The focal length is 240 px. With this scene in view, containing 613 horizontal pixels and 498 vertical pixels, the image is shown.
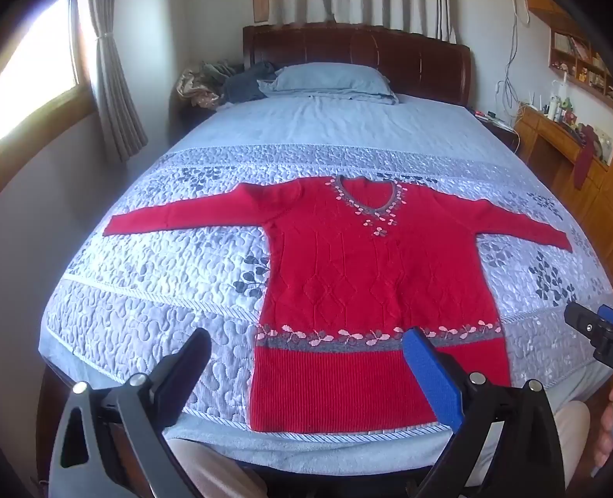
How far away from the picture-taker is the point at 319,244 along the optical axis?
0.44 metres

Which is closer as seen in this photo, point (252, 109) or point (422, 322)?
point (422, 322)

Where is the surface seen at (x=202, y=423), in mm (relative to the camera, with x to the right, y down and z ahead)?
(-136, 225, 228)

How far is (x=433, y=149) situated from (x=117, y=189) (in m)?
1.60

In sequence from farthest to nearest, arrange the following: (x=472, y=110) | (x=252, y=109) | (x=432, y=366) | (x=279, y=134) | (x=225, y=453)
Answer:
1. (x=472, y=110)
2. (x=252, y=109)
3. (x=279, y=134)
4. (x=225, y=453)
5. (x=432, y=366)

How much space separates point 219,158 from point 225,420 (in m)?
0.74

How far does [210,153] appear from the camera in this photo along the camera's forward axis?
760 millimetres

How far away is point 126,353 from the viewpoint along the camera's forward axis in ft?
0.88

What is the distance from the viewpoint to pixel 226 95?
4.022ft

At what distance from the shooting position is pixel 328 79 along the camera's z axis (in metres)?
1.20

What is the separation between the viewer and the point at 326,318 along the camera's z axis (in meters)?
0.33

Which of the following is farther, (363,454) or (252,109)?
(252,109)

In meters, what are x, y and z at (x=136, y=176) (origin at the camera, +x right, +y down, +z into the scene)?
(-1.072, -0.475, 1.185)

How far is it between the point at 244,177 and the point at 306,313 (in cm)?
44.5

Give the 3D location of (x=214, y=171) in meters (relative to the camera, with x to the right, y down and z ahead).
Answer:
(-0.279, -0.238, 0.664)

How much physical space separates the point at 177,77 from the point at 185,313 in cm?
196.5

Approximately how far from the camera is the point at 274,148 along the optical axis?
2.513 feet

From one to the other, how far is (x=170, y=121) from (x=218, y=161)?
1.25 m

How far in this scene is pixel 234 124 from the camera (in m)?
0.96

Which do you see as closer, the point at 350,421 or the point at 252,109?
the point at 350,421

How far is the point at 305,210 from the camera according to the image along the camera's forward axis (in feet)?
1.71

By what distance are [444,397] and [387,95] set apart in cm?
154.8

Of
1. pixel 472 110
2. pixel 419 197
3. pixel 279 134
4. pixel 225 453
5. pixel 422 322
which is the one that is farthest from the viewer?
pixel 472 110
